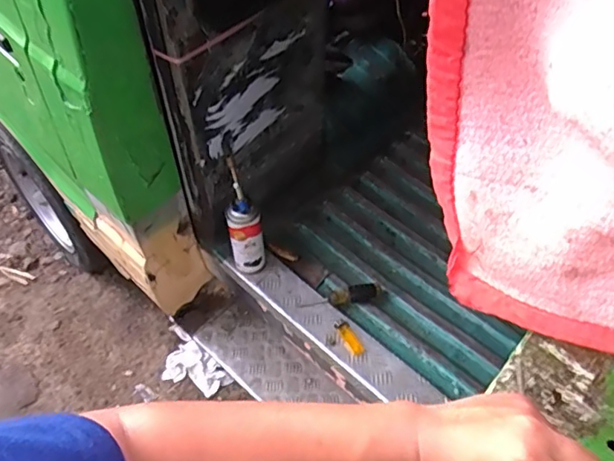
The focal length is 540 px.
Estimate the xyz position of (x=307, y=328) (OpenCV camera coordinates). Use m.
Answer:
(0.001, 0.191, 1.067)

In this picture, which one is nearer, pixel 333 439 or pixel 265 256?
pixel 333 439

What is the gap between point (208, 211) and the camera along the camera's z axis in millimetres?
1107

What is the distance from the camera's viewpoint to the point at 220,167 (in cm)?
104.5

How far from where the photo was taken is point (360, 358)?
1.01 meters

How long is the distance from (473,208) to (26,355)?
142.4 centimetres

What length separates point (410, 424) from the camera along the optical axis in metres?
0.38

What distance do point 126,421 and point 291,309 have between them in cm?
74.1

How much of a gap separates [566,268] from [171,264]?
0.91m

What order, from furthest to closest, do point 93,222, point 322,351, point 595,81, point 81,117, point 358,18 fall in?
point 358,18 > point 93,222 > point 322,351 > point 81,117 > point 595,81

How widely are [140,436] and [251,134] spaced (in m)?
0.80

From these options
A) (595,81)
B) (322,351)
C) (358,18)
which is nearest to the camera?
(595,81)

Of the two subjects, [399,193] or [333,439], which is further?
[399,193]

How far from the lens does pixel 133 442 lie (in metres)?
0.34

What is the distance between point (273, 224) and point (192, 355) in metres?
0.50

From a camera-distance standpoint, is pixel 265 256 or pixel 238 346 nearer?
pixel 265 256

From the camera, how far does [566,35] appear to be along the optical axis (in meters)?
0.33

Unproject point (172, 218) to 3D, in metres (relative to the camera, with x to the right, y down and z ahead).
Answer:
(-0.269, -0.024, 1.087)

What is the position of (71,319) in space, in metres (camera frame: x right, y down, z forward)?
(-0.671, 0.253, 1.553)

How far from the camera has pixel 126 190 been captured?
96.9 centimetres

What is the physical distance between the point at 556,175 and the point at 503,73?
0.267ft

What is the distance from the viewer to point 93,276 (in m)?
1.62

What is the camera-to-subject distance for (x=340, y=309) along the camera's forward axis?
1.08 meters
